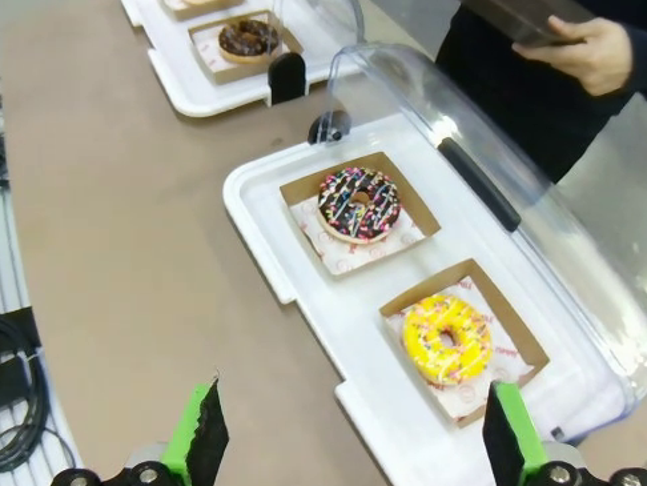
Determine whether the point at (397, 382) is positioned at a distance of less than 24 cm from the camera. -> No.
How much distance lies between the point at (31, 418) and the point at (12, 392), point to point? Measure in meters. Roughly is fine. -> 0.05 m.
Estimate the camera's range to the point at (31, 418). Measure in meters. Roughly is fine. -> 0.52 m.
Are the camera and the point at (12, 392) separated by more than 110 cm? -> No.
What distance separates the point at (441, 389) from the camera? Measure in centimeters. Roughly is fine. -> 44 cm.
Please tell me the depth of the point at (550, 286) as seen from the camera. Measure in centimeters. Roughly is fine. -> 34 cm.
